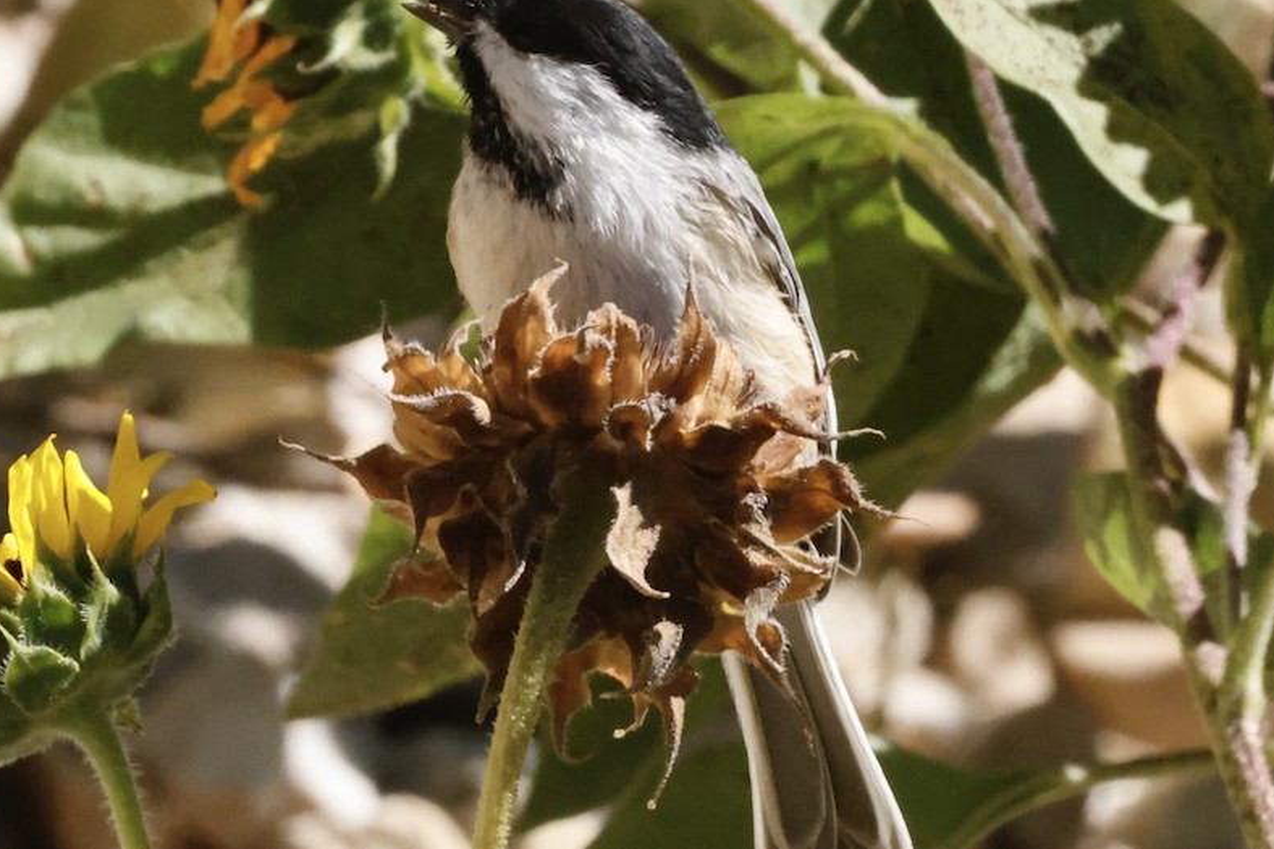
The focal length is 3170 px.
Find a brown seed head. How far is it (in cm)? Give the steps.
Pixel: (658, 471)
Edge pixels: (395, 424), (830, 565)
Size in pixels = √((830 − 395)² + (565 − 424)²) = 457 px
Real size ≈ 5.4 cm
Depth = focal length × real size ÷ size in pixels = 3170 × 5.4 ÷ 457 = 37.5 cm
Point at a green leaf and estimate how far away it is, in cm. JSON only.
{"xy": [186, 238], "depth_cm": 52.4}
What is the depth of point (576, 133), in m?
0.467
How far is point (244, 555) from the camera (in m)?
0.699
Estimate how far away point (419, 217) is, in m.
0.520
